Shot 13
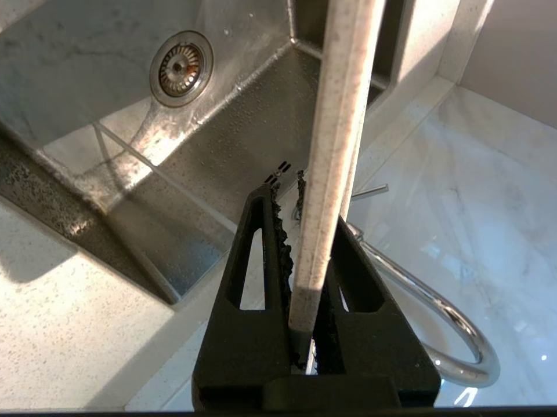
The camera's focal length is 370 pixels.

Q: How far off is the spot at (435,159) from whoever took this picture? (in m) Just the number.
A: 0.69
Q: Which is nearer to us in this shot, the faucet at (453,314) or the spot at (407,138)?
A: faucet at (453,314)
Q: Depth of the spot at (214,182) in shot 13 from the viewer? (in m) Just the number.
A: 0.58
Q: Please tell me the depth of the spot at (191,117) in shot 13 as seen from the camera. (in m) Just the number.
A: 0.61
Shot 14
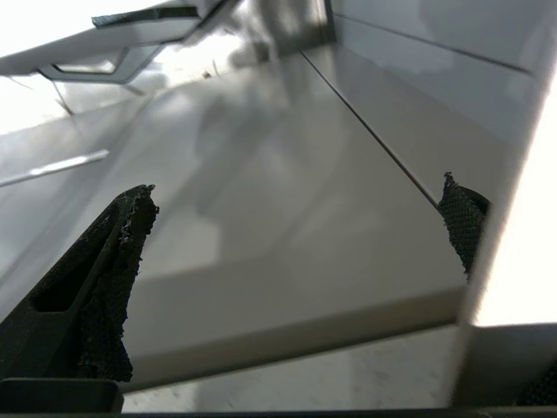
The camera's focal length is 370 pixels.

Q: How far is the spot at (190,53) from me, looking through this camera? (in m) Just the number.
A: 0.73
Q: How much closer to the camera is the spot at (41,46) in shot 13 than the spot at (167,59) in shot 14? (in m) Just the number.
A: 0.35
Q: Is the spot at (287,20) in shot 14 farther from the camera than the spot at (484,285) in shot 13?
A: yes
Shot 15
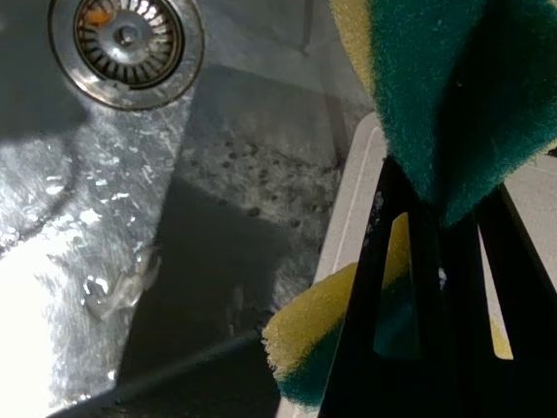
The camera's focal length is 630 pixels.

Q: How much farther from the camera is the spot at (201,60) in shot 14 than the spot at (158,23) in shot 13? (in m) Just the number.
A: 0.26
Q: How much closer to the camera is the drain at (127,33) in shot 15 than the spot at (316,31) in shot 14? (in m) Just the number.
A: 0.21
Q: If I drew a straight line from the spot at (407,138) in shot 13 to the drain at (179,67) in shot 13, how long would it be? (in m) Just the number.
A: 0.43
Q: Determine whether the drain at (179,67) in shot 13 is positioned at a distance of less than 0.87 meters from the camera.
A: yes
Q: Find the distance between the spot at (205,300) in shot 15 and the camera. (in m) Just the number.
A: 0.56
